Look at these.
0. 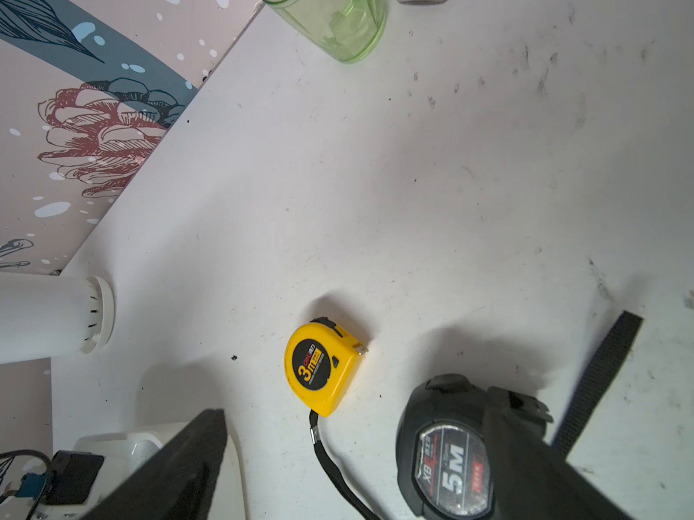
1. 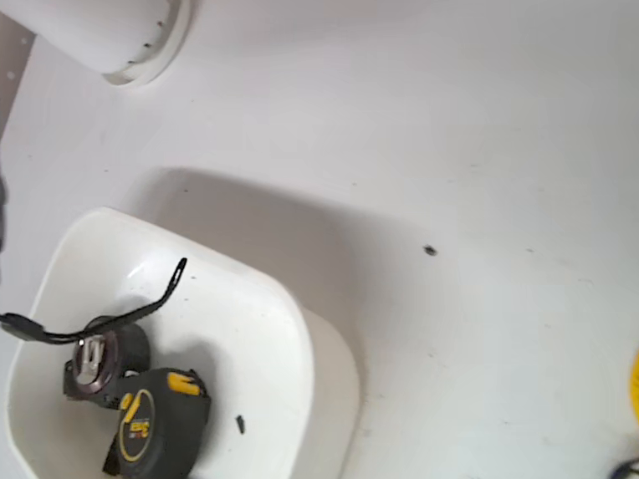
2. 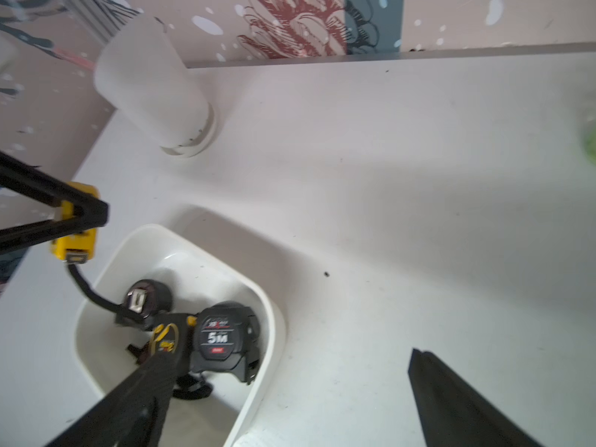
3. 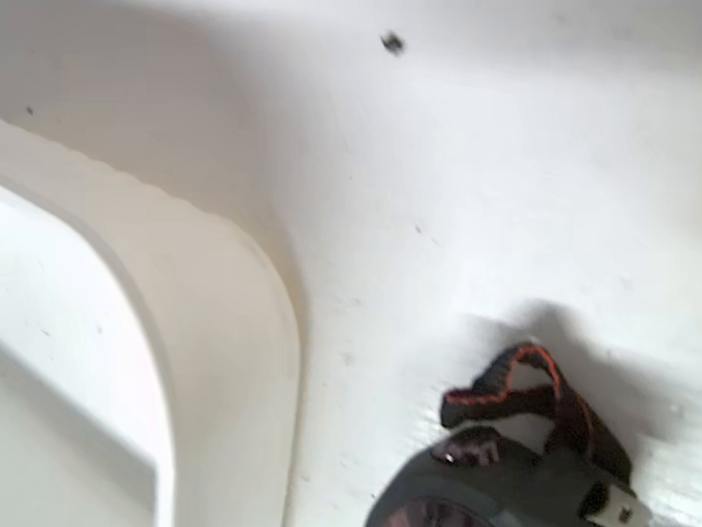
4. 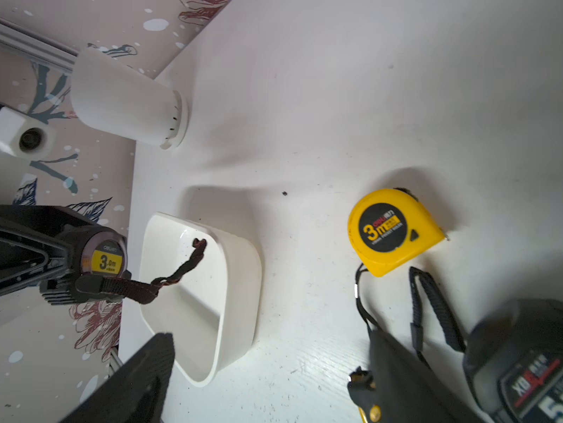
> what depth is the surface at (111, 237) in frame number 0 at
Somewhere near 19.7 inches.
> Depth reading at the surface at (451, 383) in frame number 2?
Approximately 3.0 inches.
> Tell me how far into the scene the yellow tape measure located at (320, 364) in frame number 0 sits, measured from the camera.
About 8.4 inches.
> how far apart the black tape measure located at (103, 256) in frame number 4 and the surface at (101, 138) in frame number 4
Roughly 25.2 inches in a straight line.
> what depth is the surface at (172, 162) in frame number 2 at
It's roughly 17.4 inches from the lens.
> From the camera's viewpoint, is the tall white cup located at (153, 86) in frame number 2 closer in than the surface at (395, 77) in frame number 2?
Yes.
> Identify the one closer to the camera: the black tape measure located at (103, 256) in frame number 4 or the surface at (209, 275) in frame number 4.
The black tape measure located at (103, 256) in frame number 4, by the look of it.
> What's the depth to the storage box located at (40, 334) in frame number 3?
Its depth is about 12.0 inches.
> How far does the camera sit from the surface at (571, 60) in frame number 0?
It's roughly 6.5 inches from the lens.
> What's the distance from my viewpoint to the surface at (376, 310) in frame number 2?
Estimated at 10.4 inches.
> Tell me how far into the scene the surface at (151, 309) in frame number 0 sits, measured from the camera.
Approximately 16.1 inches.
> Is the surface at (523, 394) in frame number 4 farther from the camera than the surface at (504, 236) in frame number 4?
No.
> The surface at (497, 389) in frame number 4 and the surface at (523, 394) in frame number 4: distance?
~0.4 inches
